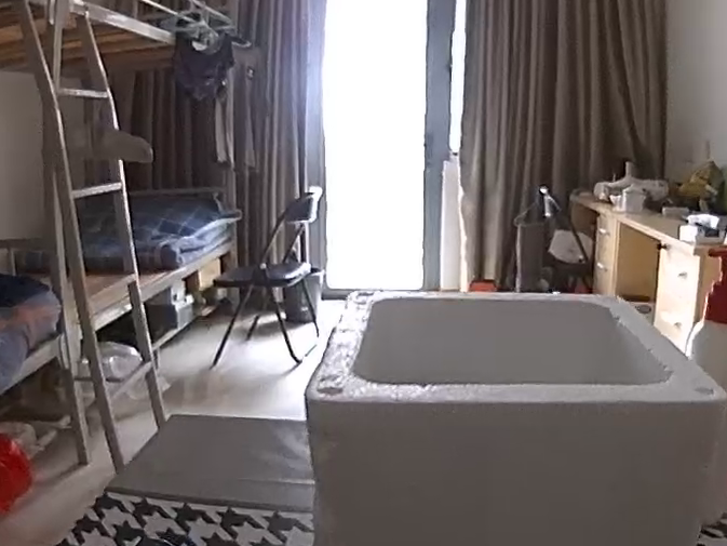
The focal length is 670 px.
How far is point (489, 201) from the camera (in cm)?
380.6
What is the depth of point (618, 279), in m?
2.761
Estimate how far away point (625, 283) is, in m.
2.759
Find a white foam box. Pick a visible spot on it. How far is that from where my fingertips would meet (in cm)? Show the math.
Where the fingertips would meet: pixel (461, 522), depth ~ 13.1 cm
White foam box: pixel (509, 452), depth ~ 25.9 cm
Forward = object depth - fingertip depth = 25.9 - 13.1 = 12.8 cm
Right of the fingertips ~ 1.9 cm
Down from the fingertips ~ 0.6 cm
Distance = sqrt(forward**2 + right**2 + down**2) = sqrt(12.8**2 + 1.9**2 + 0.6**2) = 13.0 cm
